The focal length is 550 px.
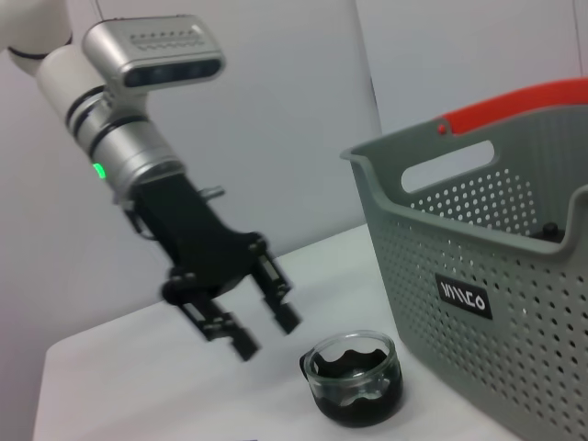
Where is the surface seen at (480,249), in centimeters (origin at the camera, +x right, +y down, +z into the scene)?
(10.9, 1.6, 33.8)

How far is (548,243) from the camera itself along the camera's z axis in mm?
285

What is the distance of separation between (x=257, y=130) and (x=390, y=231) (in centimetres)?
46.8

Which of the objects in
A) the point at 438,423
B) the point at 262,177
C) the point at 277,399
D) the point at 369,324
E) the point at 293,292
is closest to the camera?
the point at 438,423

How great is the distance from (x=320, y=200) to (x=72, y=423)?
50.6 cm

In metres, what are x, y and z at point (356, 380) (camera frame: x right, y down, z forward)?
(0.044, 0.123, 0.435)

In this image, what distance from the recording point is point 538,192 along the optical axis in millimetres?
594

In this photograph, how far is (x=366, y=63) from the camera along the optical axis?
904 millimetres

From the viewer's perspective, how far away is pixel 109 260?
845 millimetres

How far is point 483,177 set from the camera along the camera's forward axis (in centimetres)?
57.8

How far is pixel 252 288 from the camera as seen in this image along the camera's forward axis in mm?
799

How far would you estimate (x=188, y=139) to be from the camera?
0.841 meters

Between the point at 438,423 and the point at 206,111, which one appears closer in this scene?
the point at 438,423

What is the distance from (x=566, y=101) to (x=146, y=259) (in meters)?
0.612

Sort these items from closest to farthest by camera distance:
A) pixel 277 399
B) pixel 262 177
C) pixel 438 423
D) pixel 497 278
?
1. pixel 497 278
2. pixel 438 423
3. pixel 277 399
4. pixel 262 177

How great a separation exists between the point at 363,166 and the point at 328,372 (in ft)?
0.595

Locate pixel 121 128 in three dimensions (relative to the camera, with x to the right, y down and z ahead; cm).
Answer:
(-14.1, -7.5, 44.4)

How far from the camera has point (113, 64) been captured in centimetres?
39.5

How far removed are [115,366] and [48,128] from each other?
0.343 m

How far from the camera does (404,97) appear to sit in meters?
0.843

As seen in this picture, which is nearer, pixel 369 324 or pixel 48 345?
pixel 369 324

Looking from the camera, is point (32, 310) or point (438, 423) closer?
point (438, 423)

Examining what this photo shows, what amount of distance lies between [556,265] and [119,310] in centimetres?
71.8
